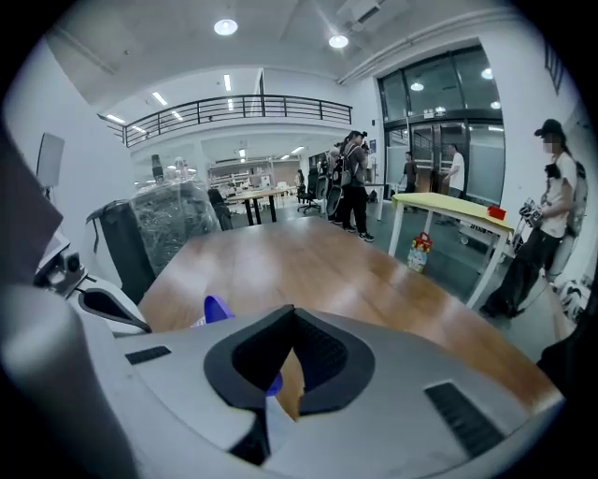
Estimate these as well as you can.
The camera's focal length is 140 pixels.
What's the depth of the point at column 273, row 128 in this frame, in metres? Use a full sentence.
The camera sees the point at column 273, row 128 at a depth of 3.35 m.

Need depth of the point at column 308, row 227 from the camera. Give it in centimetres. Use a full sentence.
From the lens, the point at column 308, row 227 is about 52 cm away.

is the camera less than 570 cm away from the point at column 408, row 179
Yep

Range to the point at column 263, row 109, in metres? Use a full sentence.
The point at column 263, row 109 has a depth from the camera of 3.21 m.

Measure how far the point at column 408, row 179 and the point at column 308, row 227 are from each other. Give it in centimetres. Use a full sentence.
The distance of the point at column 408, row 179 from the point at column 308, row 227 is about 447 cm.

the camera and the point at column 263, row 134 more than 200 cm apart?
Yep

